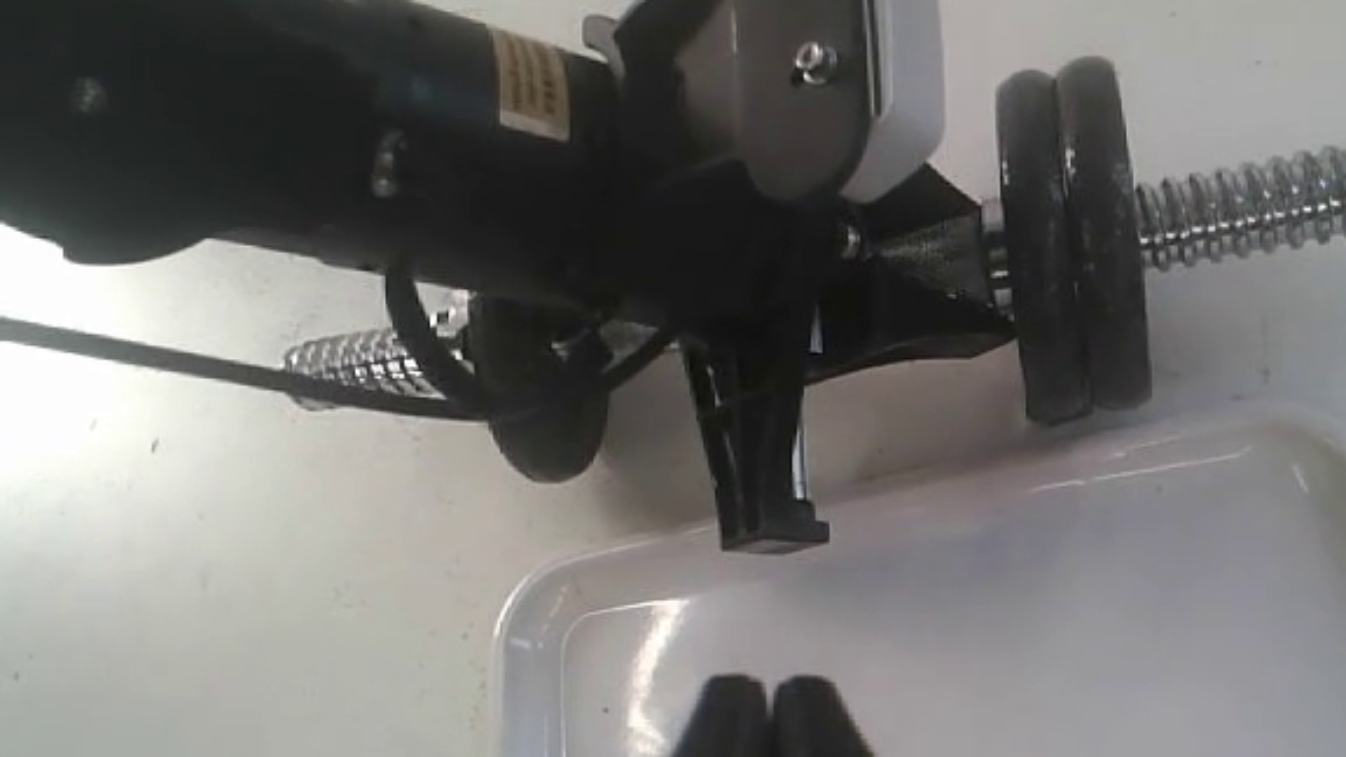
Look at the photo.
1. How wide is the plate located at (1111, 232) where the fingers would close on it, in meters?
0.014 m
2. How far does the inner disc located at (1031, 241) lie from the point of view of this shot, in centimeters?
27.6 cm
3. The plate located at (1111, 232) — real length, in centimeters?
8.6 cm
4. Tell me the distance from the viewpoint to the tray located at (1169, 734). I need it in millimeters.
303 mm
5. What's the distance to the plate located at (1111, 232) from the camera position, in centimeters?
27.0 cm
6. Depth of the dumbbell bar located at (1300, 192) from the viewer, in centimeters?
28.8 cm
